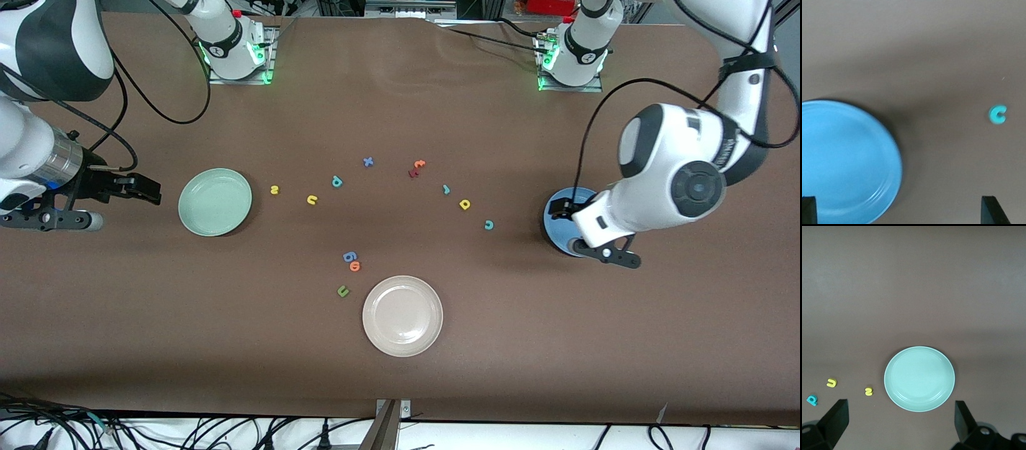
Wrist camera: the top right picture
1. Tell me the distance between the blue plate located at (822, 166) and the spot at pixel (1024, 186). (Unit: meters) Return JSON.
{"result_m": 0.297}
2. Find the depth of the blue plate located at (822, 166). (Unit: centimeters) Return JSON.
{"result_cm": 38.3}
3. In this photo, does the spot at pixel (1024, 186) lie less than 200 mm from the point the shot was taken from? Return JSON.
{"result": false}
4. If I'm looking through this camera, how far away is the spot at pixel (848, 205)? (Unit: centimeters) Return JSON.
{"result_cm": 40.3}
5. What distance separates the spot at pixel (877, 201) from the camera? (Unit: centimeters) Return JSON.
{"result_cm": 39.6}
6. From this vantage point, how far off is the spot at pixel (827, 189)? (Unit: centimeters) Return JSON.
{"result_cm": 39.3}
